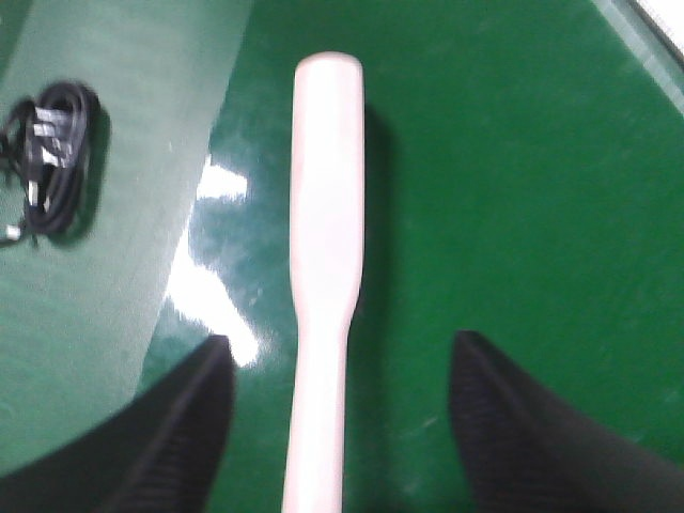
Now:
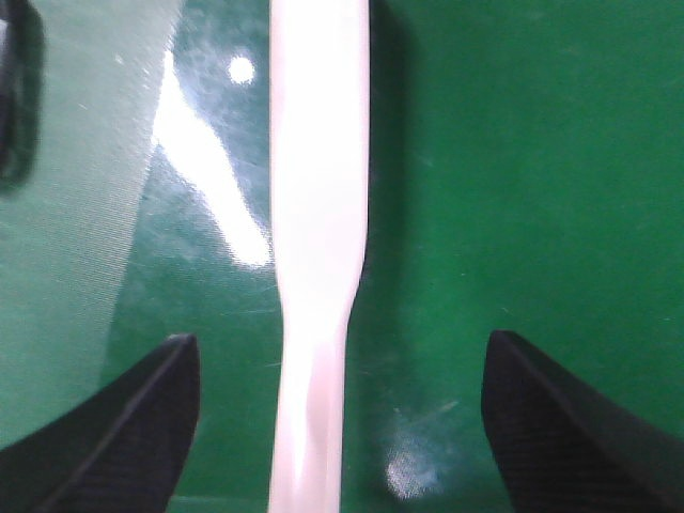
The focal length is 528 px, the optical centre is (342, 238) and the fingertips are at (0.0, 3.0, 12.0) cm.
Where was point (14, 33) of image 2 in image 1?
[88, 124]
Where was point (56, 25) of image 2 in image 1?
[120, 120]
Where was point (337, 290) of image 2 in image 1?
[340, 292]
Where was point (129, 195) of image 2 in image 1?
[168, 249]
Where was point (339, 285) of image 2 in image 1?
[341, 288]
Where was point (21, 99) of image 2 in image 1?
[88, 174]
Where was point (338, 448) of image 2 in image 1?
[340, 444]
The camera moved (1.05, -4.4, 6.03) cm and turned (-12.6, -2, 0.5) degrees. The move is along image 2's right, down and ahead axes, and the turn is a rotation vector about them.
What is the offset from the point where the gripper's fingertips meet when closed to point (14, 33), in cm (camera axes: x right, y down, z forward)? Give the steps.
Match in image 1: (88, 124)
Lens distortion: small
With the camera's turn undone = (88, 124) rotated by (12.6, 2, -0.5) degrees = (91, 0)
Shift in x = 91 - 14 = 77 px
Pixels from centre = 91 - 342 = -251 px
Depth = (focal length * move right - pixels from centre * move ahead) / shift = (528 * 1.05 - (-251) * 6.03) / 77 = (554.4 - (-1513.53)) / 77 = 2067.93 / 77 = 26.9 cm
Right of the camera ≈ -16.6 cm
Down from the camera ≈ -10.3 cm
From the fingertips = (right, down, depth) - fingertips = (-16.6, -10.3, 26.9) - (0.0, 3.0, 12.0) = (-16.6, -13.3, 14.9) cm
Is that point where the fingertips would close? no
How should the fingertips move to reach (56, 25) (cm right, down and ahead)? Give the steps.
Match in image 1: (120, 120)
Lens distortion: small
With the camera's turn undone = (120, 120) rotated by (12.6, 2, -0.5) degrees = (124, -6)
Shift in x = 124 - 56 = 68 px
Pixels from centre = 124 - 342 = -218 px
Depth = (focal length * move right - pixels from centre * move ahead) / shift = (528 * 1.05 - (-218) * 6.03) / 68 = (554.4 - (-1314.54)) / 68 = 1868.94 / 68 = 27.5 cm
Right of the camera ≈ -14.8 cm
Down from the camera ≈ -11.0 cm
From the fingertips = (right, down, depth) - fingertips = (-14.8, -11.0, 27.5) - (0.0, 3.0, 12.0) = (-14.8, -14.0, 15.5) cm
Is that point where the fingertips would close? no
